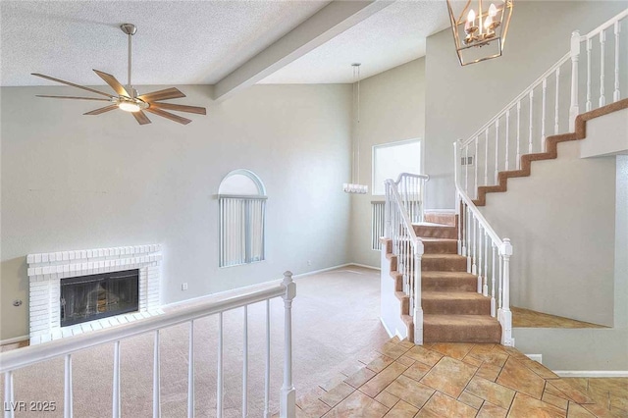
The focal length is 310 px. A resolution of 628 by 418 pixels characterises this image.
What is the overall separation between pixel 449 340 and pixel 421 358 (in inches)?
18.6

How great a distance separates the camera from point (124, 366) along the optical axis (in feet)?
10.7

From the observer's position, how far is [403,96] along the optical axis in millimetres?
7094

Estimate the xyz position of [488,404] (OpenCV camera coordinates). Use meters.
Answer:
(1.25, 1.40, 2.21)

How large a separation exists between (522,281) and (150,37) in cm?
503

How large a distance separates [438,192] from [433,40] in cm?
279

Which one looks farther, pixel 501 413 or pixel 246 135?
pixel 246 135

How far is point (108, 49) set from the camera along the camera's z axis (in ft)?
10.5

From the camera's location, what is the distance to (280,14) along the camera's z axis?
3219 mm

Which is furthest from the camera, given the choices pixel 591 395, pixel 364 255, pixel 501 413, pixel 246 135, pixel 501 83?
pixel 364 255

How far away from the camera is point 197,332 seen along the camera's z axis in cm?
411

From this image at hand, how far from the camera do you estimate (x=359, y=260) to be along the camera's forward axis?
8188 millimetres

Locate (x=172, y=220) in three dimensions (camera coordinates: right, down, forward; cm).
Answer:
(-239, 19, 520)

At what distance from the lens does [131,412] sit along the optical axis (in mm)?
2523

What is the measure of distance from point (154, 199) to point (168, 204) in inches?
8.9

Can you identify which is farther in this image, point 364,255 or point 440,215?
point 364,255

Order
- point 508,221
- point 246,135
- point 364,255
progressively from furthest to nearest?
point 364,255 > point 246,135 > point 508,221

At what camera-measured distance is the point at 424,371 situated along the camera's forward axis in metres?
2.62

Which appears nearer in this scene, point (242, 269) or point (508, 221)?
point (508, 221)

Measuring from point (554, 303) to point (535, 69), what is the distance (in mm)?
3373

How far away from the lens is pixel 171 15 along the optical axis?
110 inches

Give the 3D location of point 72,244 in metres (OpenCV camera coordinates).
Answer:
(-3.36, 0.50, 4.27)

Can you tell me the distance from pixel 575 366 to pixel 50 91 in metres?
6.99
